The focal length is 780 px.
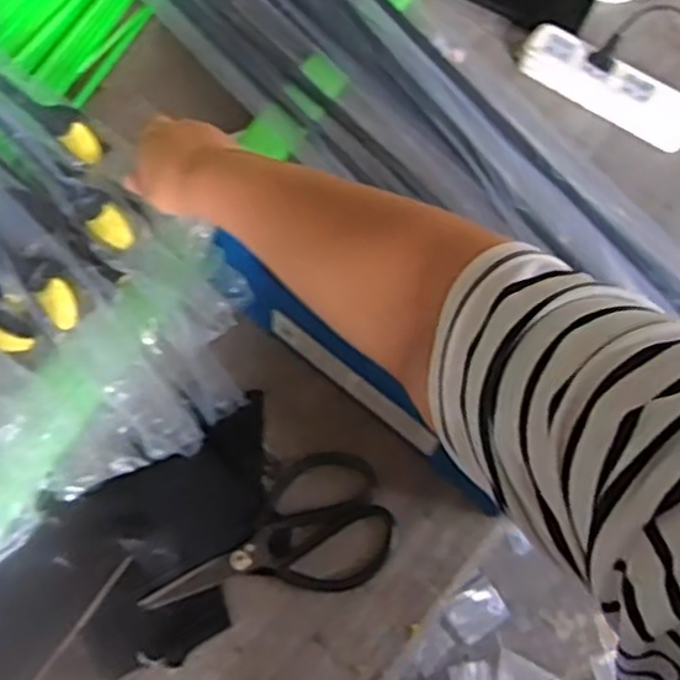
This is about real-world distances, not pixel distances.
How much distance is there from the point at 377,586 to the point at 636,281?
0.299m

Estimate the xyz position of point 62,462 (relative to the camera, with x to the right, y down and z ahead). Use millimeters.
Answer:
(-189, 80, 546)

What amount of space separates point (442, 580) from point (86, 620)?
0.238 m

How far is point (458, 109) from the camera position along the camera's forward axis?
664mm

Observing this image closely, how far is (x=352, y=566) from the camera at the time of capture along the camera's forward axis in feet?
1.909

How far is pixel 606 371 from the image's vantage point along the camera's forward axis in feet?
0.939

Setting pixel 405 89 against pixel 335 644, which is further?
pixel 405 89

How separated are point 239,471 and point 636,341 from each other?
35.7 cm

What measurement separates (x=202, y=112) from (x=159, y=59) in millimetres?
82

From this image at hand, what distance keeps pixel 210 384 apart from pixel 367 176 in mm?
230

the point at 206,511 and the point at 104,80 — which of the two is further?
the point at 104,80

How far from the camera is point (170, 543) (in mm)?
552

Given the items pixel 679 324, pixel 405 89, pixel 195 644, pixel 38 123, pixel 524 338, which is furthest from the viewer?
pixel 405 89

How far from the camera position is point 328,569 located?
1.904 ft

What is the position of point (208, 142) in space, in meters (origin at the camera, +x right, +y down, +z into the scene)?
(-0.088, -0.134, 0.509)

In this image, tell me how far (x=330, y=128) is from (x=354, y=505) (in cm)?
32.1

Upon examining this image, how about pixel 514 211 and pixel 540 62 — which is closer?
pixel 514 211

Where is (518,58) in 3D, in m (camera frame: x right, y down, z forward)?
(0.177, -0.279, 0.744)

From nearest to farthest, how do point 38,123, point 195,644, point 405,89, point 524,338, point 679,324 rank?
point 679,324 → point 524,338 → point 195,644 → point 38,123 → point 405,89

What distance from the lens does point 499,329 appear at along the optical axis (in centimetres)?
32.6

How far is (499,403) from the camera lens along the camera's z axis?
0.318 metres

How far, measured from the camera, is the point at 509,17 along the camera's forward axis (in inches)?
30.85

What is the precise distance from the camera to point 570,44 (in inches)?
28.38
